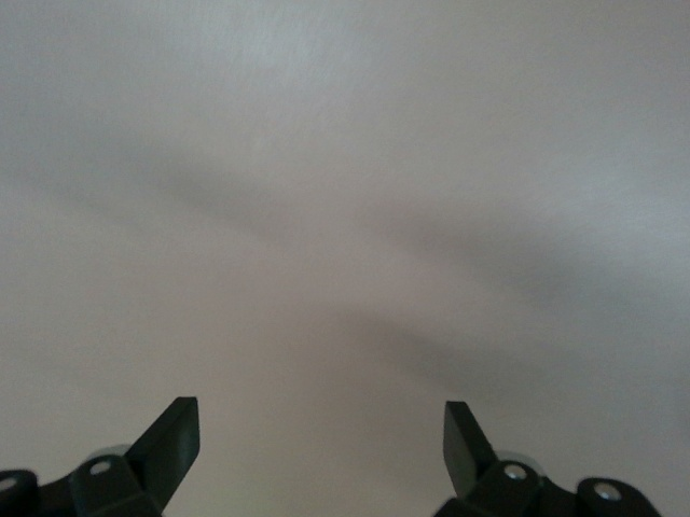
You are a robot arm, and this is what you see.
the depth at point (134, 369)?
Approx. 392 millimetres.
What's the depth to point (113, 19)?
Approx. 303 millimetres.
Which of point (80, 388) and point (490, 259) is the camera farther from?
Point (80, 388).
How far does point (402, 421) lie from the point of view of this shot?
Approx. 378 millimetres.
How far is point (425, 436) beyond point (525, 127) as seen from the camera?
Approx. 85 millimetres.
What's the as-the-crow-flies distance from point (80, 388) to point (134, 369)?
Approx. 65 millimetres.
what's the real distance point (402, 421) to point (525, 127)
Approx. 265 millimetres.
